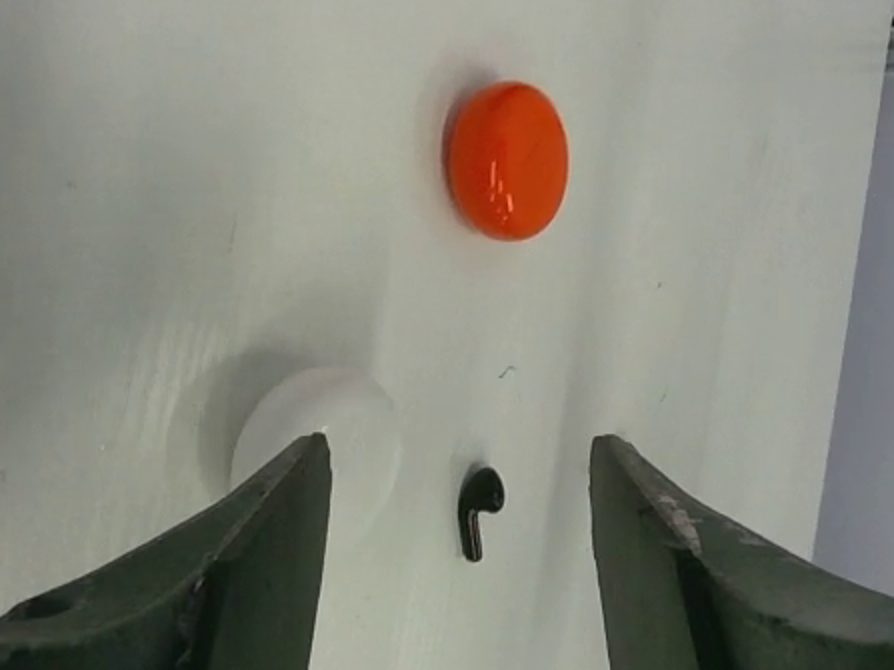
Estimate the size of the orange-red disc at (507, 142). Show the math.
Physical span ≈ 4.6 cm
Edges: (507, 83), (507, 239)
Apparent span = 239 − 83 = 156 px
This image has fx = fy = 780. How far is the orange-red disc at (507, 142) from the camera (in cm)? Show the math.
Distance from the camera = focal length × physical span / apparent span = 780 × 4.6 / 156 = 23.0 cm
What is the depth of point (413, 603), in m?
0.249
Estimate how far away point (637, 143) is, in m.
0.333
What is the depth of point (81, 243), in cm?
15.4
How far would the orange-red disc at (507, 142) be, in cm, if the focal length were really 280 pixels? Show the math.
Distance from the camera = focal length × physical span / apparent span = 280 × 4.6 / 156 = 8.3 cm
